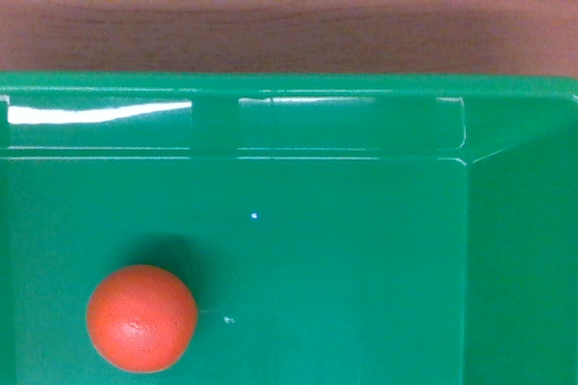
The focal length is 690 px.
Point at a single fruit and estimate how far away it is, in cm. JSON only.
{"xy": [142, 318], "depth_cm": 43.7}
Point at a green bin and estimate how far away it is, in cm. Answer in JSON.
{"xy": [518, 227], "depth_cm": 44.1}
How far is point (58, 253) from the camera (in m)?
0.50
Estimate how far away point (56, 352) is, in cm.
50.2
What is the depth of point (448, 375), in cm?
51.6
